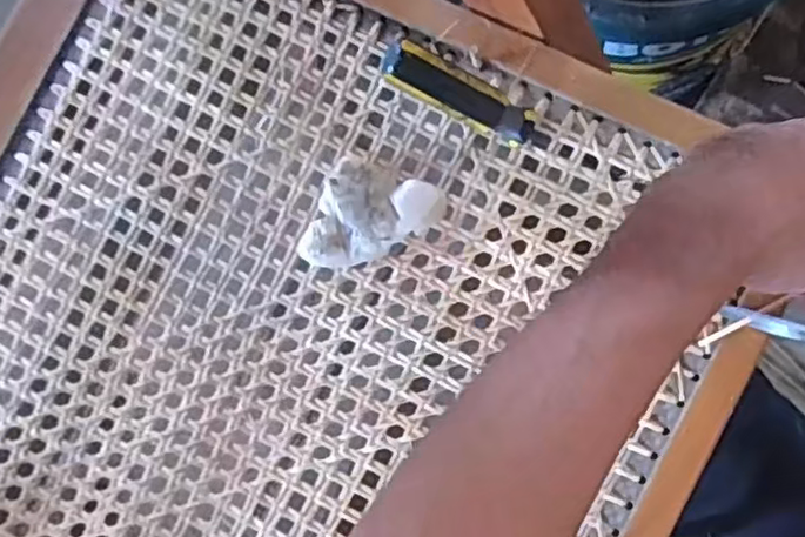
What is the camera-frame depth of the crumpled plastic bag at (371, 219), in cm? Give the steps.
Edges: (326, 176), (437, 223)
Physical size parallel to the image plane ≈ 6.5 cm
Size in the image = sqrt((437 - 326)^2 + (223 - 176)^2) = 121 px
Focal length ≈ 780 px
Distance from the camera = focal length * physical size / size in the image = 780 * 6.5 / 121 = 41.9 cm
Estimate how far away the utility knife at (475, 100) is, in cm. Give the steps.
Edges: (384, 54), (550, 138)
Physical size parallel to the image plane ≈ 9.8 cm
Size in the image = sqrt((550 - 384)^2 + (138 - 54)^2) = 186 px
Distance from the camera = focal length * physical size / size in the image = 780 * 9.8 / 186 = 41.1 cm
